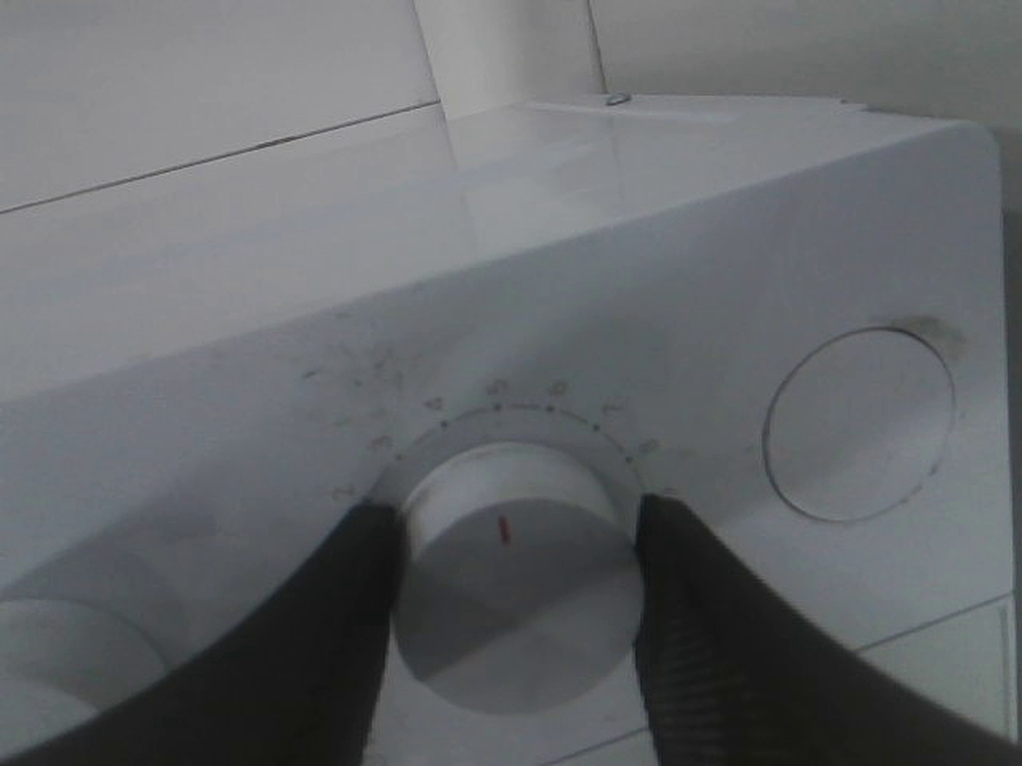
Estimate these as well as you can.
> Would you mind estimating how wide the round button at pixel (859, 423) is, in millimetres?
~35 millimetres
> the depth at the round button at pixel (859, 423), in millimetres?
~135 millimetres
